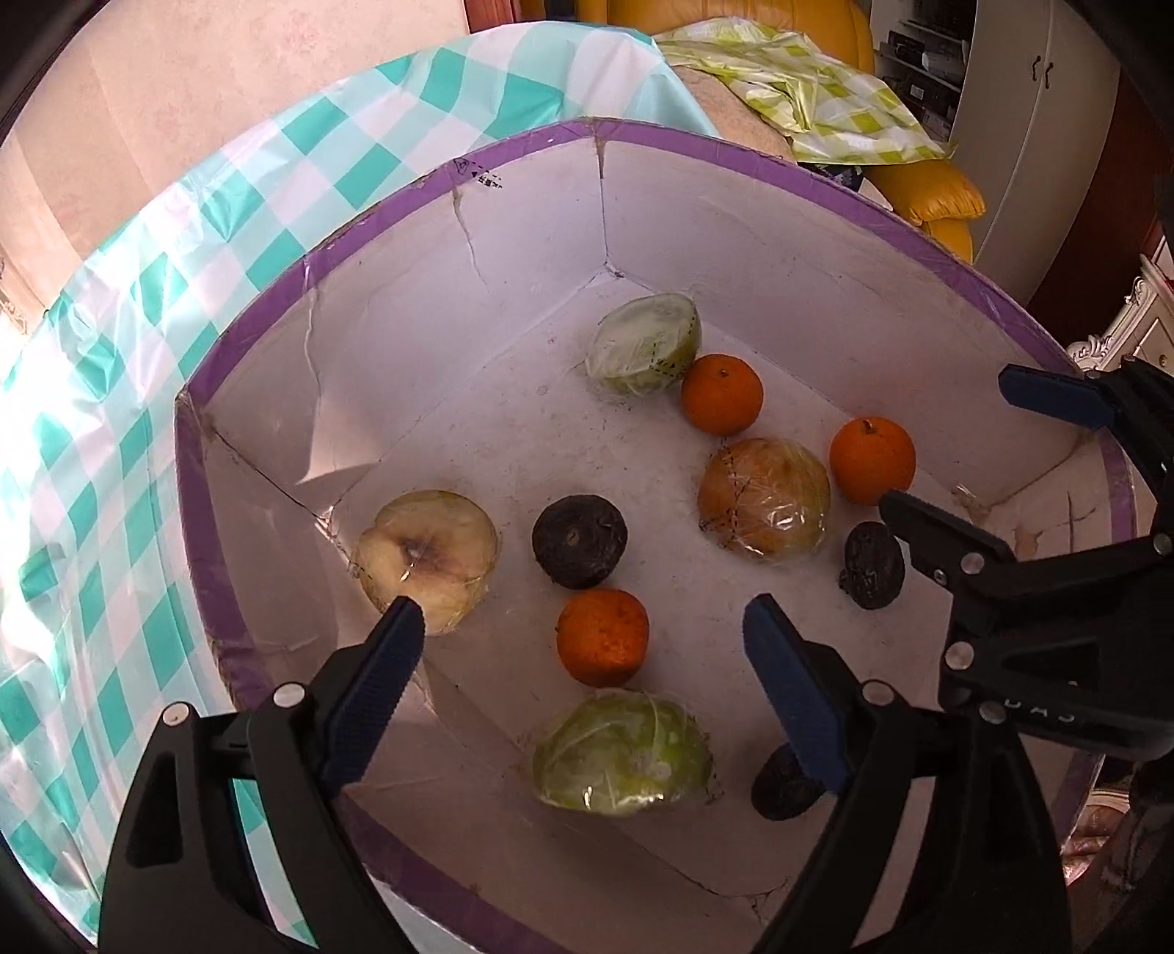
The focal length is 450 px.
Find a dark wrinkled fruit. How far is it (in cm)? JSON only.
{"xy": [580, 534], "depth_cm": 17.8}
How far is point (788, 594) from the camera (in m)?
0.183
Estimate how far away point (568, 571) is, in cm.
17.4
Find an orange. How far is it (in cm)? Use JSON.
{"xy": [719, 389], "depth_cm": 19.7}
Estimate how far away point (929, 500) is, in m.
0.194
